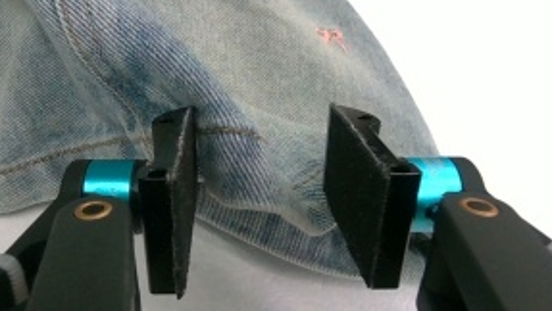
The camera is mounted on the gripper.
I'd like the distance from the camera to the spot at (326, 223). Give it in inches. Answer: 4.8
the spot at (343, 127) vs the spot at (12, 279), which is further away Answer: spot at (343, 127)
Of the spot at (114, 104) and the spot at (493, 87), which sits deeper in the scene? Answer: spot at (493, 87)
